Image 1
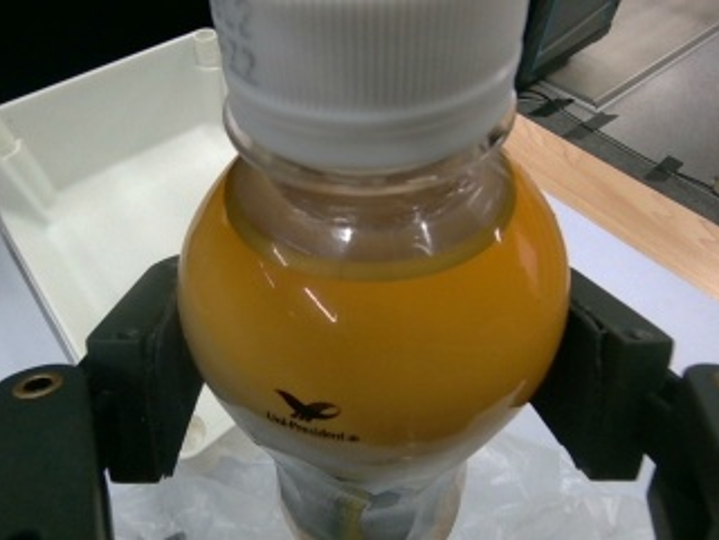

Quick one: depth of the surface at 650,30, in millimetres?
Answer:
2003
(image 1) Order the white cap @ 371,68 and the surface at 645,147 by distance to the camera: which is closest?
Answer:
white cap @ 371,68
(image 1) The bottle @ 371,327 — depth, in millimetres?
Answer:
61
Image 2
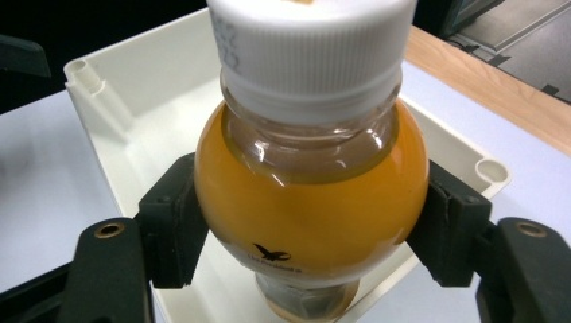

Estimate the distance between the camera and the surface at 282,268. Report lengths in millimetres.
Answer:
70
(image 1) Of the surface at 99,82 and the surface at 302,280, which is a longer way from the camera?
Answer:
surface at 99,82
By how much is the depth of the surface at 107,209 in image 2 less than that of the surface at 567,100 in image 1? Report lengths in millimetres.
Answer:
1422
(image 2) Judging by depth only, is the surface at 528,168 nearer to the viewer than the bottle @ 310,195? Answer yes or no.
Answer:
No
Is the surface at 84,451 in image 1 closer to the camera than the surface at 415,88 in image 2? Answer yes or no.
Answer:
Yes
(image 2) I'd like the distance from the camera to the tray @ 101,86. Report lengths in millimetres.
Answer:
271
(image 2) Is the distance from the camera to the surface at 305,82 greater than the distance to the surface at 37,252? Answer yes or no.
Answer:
No
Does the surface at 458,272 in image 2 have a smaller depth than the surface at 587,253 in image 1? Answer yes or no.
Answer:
Yes
